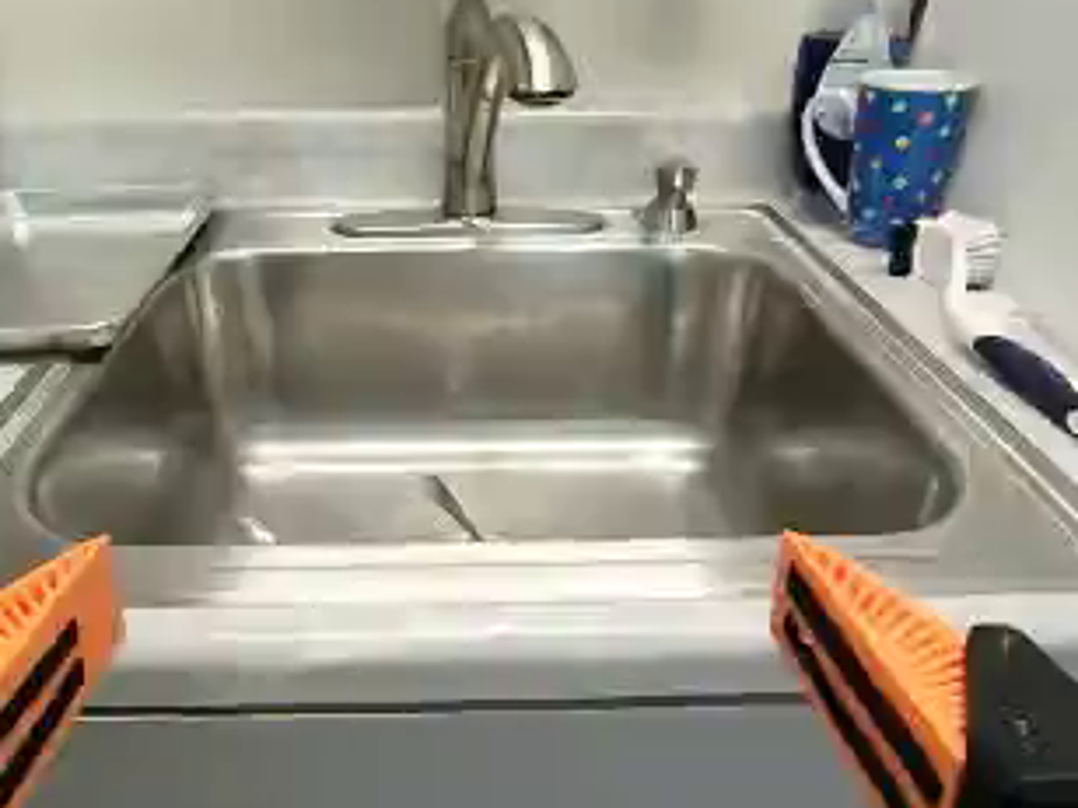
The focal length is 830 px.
**Question:** Which of the dotted blue mug or the faucet would come nearer the other if slid leftward in the camera's view?
**Answer:** The dotted blue mug

**Question:** A hand sweeping in sideways from the left side of the frame would come level with which one first, the dotted blue mug or the faucet?
**Answer:** The faucet

